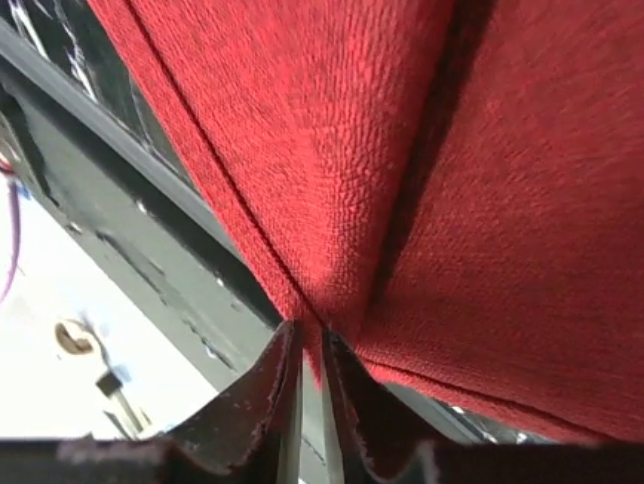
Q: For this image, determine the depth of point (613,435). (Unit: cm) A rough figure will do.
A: 10 cm.
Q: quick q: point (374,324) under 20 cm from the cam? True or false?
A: True.
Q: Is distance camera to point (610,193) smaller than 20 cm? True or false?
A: True.
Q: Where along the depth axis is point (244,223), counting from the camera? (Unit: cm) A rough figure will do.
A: 15 cm.
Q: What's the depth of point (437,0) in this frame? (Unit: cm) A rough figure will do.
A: 8 cm.
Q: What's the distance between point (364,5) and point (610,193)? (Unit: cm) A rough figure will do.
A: 4 cm.
